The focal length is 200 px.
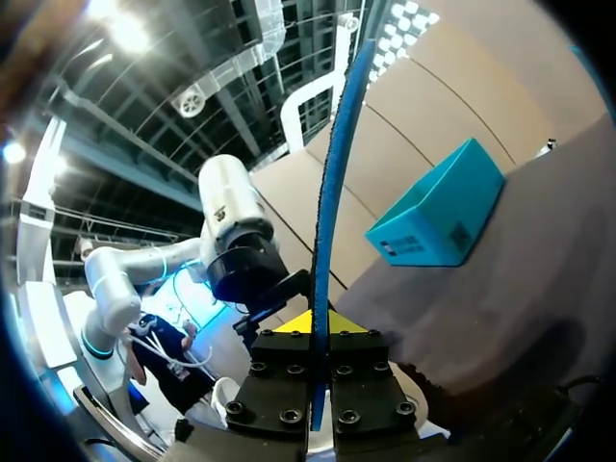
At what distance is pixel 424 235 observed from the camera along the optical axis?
1.158ft

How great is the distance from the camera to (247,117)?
169.26 inches

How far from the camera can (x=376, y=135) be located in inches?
69.69

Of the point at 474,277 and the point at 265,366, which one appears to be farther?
the point at 474,277

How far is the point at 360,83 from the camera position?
6.1 cm

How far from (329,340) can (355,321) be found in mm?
458

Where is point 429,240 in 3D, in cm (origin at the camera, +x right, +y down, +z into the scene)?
(20.7, 0.6, 34.8)

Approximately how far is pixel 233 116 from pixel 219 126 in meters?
0.440

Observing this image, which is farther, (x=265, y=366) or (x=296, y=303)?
(x=296, y=303)

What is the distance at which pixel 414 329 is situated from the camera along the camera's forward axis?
0.280 m

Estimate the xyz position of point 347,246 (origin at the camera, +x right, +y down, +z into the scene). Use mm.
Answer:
(228, 87, 1739)

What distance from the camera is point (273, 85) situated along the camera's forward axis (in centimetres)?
378.8

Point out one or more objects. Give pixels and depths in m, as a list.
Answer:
- insole (332, 192): 0.078 m

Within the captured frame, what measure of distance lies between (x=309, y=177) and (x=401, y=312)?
168.5cm

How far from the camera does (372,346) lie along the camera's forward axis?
7.2 cm

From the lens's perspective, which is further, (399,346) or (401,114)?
(401,114)

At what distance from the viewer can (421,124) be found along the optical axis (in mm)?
1584

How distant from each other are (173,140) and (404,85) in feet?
15.081
